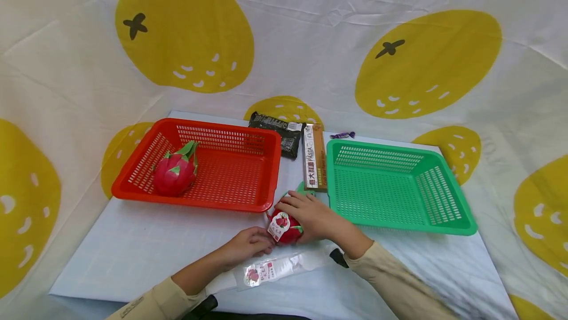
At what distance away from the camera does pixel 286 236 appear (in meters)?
0.447

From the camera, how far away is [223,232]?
0.504m

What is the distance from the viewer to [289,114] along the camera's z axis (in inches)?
28.69

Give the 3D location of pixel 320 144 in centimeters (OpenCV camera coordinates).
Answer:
(11.9, -5.4, 68.1)

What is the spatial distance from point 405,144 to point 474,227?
0.375 m

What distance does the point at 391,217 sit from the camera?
0.576 meters

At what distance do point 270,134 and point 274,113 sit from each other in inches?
7.52

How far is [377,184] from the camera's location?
64.7 cm

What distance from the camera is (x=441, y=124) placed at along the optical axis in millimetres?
685

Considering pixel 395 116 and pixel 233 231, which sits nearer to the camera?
pixel 233 231

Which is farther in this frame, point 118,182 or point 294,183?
point 294,183

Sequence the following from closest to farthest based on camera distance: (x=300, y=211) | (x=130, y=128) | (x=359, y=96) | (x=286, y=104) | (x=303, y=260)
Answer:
(x=300, y=211), (x=303, y=260), (x=130, y=128), (x=359, y=96), (x=286, y=104)

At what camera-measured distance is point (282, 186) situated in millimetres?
610

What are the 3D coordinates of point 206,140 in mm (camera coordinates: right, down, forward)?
(-241, -65, 630)

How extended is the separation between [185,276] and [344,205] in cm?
41.8

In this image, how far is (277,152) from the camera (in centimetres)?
54.6

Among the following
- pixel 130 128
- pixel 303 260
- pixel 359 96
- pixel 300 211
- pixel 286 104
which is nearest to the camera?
pixel 300 211

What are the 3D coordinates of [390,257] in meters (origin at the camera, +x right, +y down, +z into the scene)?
(0.185, 0.190, 0.358)

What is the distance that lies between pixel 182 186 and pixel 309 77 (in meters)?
0.483

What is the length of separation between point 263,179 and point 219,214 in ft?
0.495

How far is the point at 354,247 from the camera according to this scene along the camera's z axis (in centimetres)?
36.2

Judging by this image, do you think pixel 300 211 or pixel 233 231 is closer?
pixel 300 211

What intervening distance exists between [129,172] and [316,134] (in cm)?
54.0
